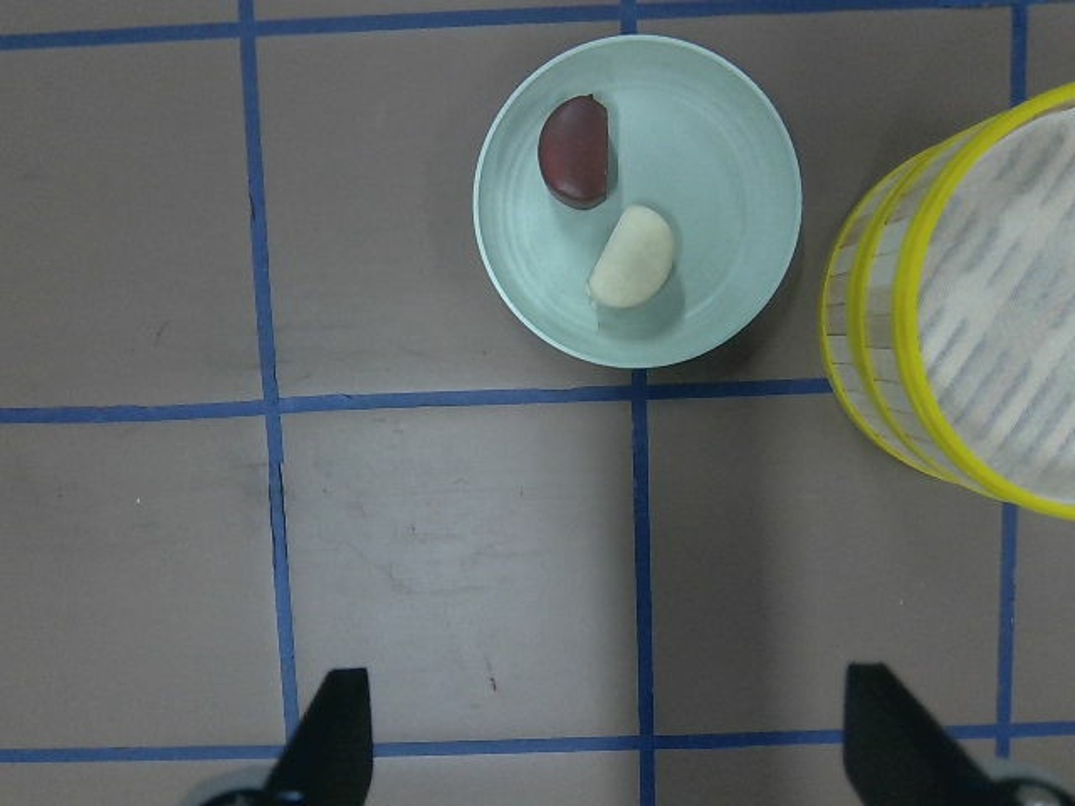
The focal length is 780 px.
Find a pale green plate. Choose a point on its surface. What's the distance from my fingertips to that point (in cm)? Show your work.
Where the fingertips would meet: pixel (602, 684), depth ≈ 16.0 cm
Pale green plate: pixel (702, 151), depth ≈ 48.8 cm
Forward = object depth − fingertip depth = 48.8 − 16.0 = 32.8 cm
Right of the fingertips ≈ 8.7 cm
Down from the fingertips ≈ -21.5 cm
Straight-line distance = √(forward² + right² + down²) = √(32.8² + 8.7² + (-21.5)²) = 40.2 cm
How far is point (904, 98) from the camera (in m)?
0.49
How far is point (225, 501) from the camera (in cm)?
51.6
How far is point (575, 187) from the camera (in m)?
0.45
